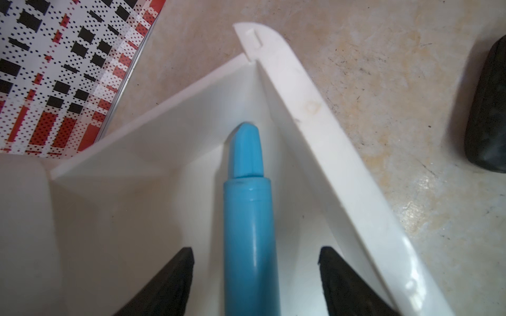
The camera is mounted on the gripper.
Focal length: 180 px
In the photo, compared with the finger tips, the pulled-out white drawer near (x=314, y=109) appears higher.
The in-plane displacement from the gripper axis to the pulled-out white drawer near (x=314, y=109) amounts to 0.024 m right and 0.071 m up.
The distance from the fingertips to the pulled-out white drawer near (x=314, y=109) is 0.076 m.
